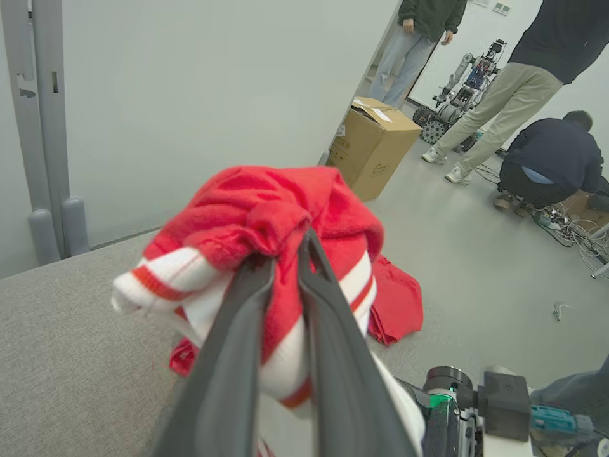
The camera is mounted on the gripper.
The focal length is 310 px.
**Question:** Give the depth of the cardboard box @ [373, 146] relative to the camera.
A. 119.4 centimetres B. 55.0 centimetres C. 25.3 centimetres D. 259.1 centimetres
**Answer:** A

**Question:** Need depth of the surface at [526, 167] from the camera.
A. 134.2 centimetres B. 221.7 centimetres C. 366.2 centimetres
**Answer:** B

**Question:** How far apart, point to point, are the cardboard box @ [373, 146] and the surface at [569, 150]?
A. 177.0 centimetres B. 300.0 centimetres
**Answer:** A

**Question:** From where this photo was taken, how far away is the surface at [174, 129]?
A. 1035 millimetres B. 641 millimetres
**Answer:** B

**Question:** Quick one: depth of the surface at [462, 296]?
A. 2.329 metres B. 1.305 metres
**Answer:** B

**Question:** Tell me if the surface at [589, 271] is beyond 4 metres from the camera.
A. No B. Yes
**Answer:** A

